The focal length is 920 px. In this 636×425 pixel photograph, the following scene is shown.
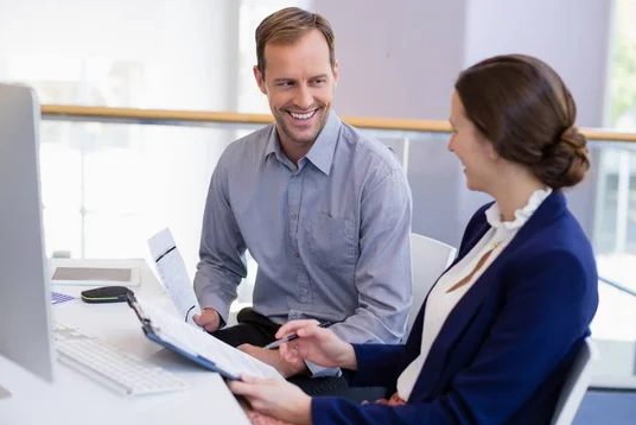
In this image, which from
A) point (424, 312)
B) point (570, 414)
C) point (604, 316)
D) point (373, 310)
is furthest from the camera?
point (604, 316)

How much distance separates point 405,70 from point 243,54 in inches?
52.0

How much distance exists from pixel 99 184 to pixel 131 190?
0.41 metres

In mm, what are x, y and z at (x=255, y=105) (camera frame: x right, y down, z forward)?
(-458, -789, 6762)

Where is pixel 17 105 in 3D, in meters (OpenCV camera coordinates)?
(-0.34, -0.12, 1.03)

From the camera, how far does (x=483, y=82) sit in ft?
4.37

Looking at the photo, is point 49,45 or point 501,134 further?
point 49,45

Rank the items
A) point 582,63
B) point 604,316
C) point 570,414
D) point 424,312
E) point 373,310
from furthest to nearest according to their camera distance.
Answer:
point 582,63, point 604,316, point 373,310, point 424,312, point 570,414

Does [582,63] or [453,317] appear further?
[582,63]

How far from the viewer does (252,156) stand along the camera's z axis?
2.11 metres

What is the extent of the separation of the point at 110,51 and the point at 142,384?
19.4 ft

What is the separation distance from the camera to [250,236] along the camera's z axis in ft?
6.81

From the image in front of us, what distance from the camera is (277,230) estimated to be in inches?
80.7

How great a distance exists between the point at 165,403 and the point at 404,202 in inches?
33.6

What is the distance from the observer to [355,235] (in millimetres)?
1949

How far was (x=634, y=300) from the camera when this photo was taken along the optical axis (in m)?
3.61

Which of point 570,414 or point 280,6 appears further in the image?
point 280,6

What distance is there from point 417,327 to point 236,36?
218 inches

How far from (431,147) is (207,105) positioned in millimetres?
3827

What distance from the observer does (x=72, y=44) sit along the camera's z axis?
270 inches

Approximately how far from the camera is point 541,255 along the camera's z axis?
1250 millimetres

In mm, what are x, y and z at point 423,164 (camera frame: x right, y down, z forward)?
(375, -171, 3279)

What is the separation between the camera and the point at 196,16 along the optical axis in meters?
6.82
